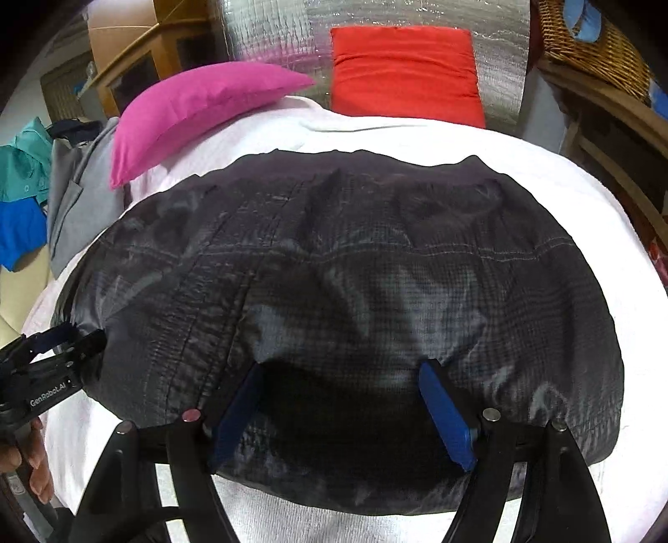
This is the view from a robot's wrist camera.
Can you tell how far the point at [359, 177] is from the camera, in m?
About 0.198 m from the camera.
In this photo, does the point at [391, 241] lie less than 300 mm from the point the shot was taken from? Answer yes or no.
yes
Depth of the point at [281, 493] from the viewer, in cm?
About 9.0 cm from the camera.
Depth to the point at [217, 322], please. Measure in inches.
I'd estimate 4.8 in.
